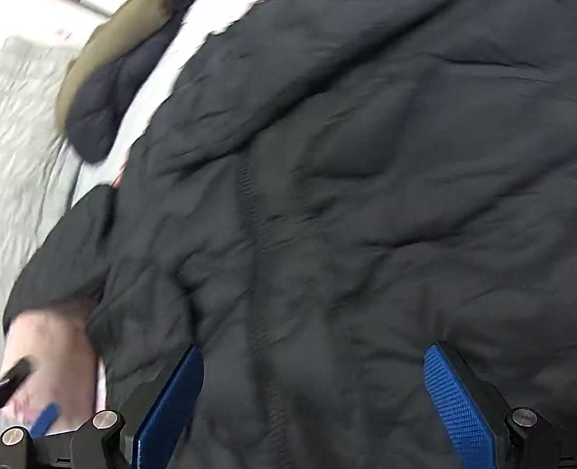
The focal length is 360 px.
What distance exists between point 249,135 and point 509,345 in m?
0.219

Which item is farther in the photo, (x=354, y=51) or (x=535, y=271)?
(x=354, y=51)

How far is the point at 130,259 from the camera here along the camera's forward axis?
0.335m

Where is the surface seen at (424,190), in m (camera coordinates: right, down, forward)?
(0.053, -0.018, 0.131)

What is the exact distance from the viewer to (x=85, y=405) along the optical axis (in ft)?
1.344

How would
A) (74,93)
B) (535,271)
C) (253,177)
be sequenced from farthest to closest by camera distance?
(74,93)
(253,177)
(535,271)

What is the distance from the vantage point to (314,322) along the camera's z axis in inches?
6.46

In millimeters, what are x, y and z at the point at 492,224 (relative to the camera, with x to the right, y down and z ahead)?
(71, -4, 108)

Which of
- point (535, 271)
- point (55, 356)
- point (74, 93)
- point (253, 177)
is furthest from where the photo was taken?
point (74, 93)

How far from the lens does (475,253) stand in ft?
0.366

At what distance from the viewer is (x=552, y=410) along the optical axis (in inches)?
2.93

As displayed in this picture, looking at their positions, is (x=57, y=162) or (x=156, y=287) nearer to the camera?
(x=156, y=287)

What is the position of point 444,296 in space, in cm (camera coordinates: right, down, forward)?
(5.6, 2.2, 11.7)

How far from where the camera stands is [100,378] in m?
0.450

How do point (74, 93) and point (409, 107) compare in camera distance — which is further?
point (74, 93)

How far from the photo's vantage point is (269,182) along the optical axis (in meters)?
0.221

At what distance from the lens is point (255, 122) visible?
245 mm

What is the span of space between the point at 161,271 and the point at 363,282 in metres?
0.187

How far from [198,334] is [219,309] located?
0.082 ft

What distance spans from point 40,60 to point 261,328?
1.643 meters

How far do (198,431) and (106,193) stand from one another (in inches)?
13.60

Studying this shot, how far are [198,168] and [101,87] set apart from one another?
68.7 centimetres

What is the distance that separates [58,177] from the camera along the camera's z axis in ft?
3.159
